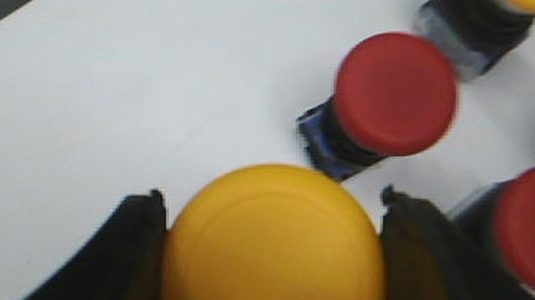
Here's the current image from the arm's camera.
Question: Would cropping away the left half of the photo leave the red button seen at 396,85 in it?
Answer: yes

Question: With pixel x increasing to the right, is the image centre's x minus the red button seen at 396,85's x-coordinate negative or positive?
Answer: negative

